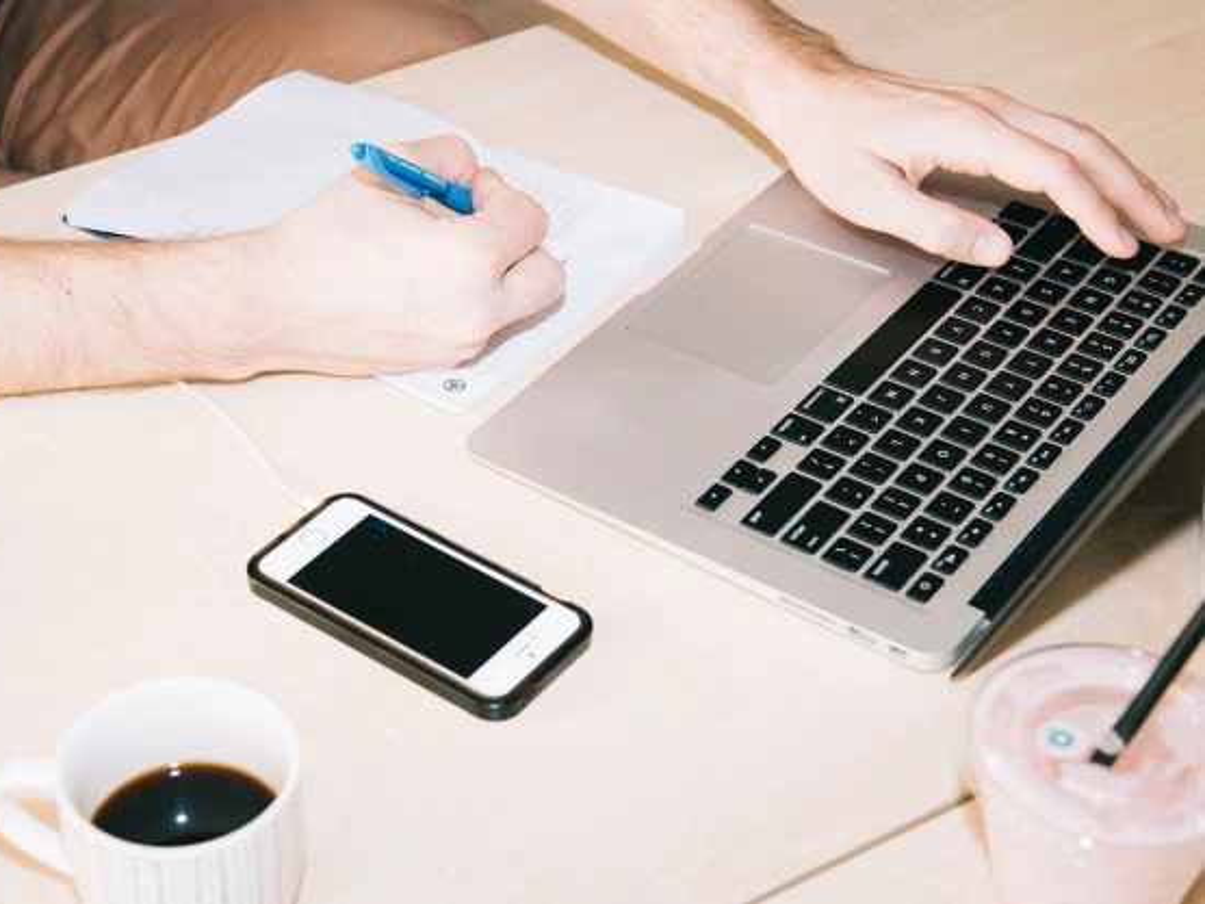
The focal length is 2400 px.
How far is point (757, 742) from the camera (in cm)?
93.1
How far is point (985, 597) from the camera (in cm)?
94.6
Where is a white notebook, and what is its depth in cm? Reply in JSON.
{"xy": [317, 155], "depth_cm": 124.6}
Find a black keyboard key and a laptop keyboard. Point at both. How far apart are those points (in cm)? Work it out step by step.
Black keyboard key: at (893, 339), depth: about 108.1 cm
Laptop keyboard: at (961, 406), depth: about 103.3 cm
Gap in the image plane: about 3.7 cm
Depth gap = 108.1 - 103.3 = 4.8 cm
Total distance = sqrt(gap in the image plane^2 + depth gap^2) = sqrt(3.7^2 + 4.8^2) = 6.1 cm
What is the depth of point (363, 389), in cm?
110.6
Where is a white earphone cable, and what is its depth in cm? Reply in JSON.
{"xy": [254, 452], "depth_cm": 106.8}
